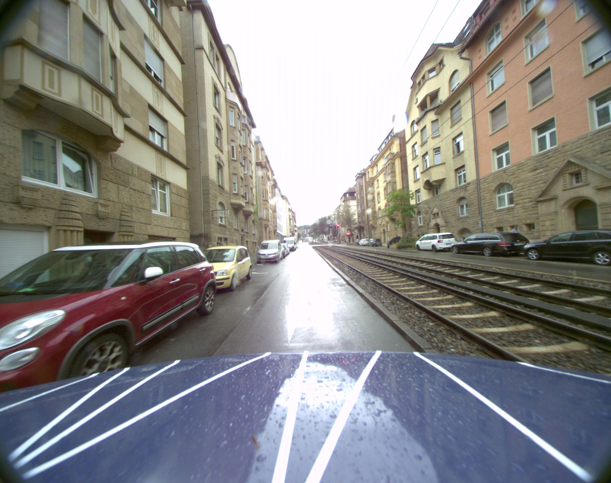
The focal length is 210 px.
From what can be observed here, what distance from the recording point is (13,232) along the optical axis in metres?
5.14

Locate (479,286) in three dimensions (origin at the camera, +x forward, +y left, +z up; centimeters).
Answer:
(664, -536, -133)

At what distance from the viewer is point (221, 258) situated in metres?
9.61

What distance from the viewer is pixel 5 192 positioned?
491cm

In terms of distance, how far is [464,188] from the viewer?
850 inches

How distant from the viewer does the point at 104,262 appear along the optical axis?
9.59 feet

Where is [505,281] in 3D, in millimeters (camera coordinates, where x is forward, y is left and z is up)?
(7427, -6889, -1298)

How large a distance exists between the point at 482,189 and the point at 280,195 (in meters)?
48.9

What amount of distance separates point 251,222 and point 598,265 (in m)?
26.6

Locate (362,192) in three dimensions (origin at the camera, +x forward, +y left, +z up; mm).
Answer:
(58014, -15100, 13787)

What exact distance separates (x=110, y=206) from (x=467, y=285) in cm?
1253

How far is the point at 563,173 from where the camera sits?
43.1 feet

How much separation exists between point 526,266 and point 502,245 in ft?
9.30

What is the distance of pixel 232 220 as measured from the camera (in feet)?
65.8

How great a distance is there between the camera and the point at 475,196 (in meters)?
20.2

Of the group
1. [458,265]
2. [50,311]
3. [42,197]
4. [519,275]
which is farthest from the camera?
[458,265]

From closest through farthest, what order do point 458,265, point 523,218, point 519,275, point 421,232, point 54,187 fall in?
point 54,187
point 519,275
point 458,265
point 523,218
point 421,232

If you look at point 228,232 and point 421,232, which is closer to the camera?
point 228,232

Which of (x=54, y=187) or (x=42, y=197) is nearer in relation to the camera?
(x=42, y=197)

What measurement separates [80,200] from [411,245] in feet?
87.5

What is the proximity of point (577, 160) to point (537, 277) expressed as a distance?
11.5 meters

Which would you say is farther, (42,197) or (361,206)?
(361,206)

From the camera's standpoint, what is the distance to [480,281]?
7922mm
